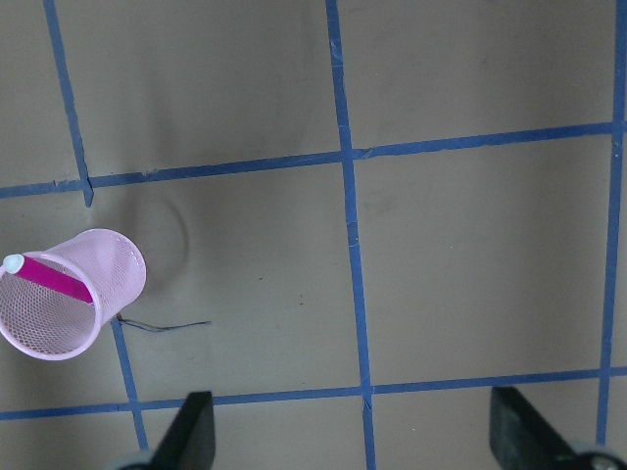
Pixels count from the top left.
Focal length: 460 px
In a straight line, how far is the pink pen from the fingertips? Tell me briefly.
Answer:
Approximately 28.1 centimetres.
